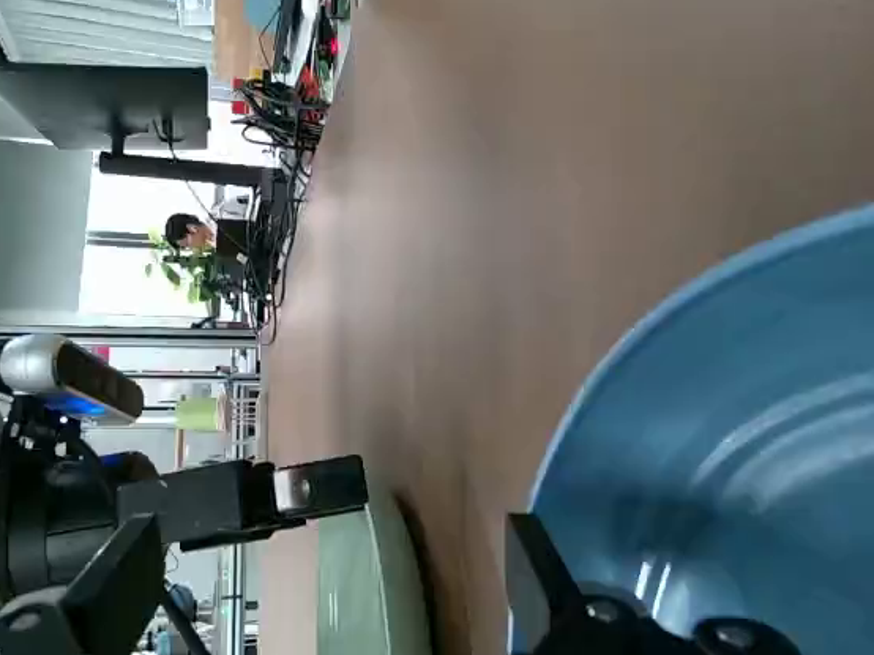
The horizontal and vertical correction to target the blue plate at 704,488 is 7.7 cm right and 2.1 cm up.
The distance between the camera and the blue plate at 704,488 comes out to 12.4 cm.
